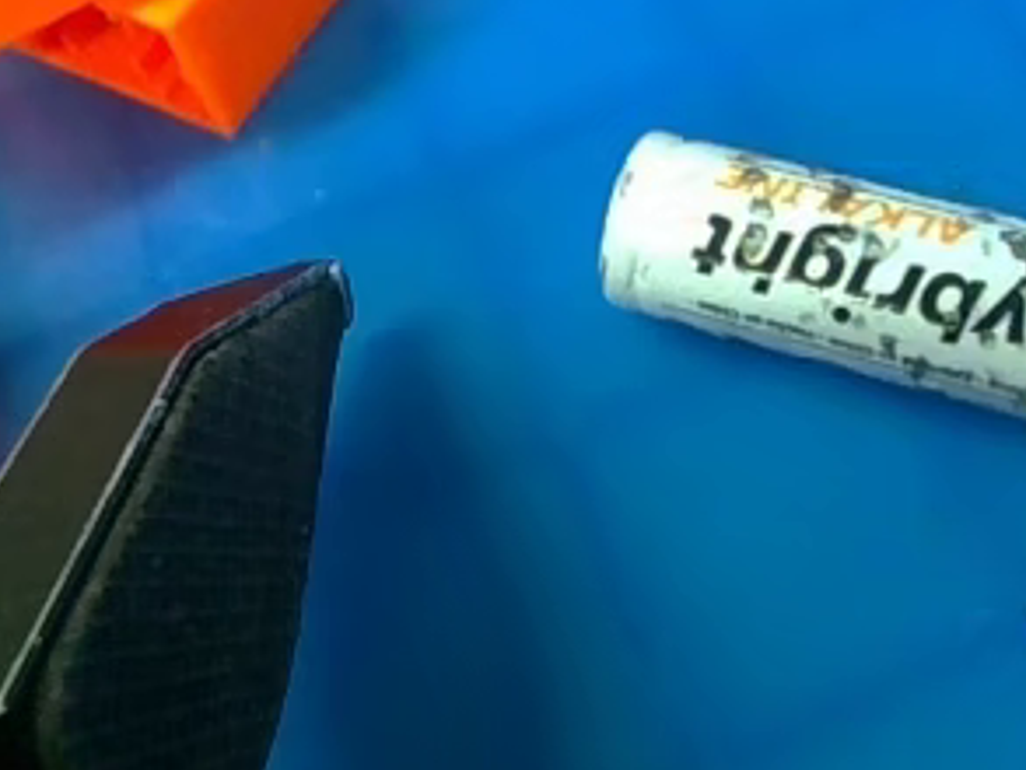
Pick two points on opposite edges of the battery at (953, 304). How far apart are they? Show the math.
Real size ≈ 1.3 cm
Opposite edges: (934, 389), (976, 212)
Size in the image = sqrt((976 - 934)^2 + (389 - 212)^2) = 182 px
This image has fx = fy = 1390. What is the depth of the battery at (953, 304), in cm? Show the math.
Distance from the camera = focal length * real size / size in the image = 1390 * 1.3 / 182 = 9.9 cm
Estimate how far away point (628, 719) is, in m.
0.09
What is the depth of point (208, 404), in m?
0.08
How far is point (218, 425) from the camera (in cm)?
7.7
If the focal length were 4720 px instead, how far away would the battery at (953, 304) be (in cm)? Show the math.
Distance from the camera = focal length * real size / size in the image = 4720 * 1.3 / 182 = 33.7 cm
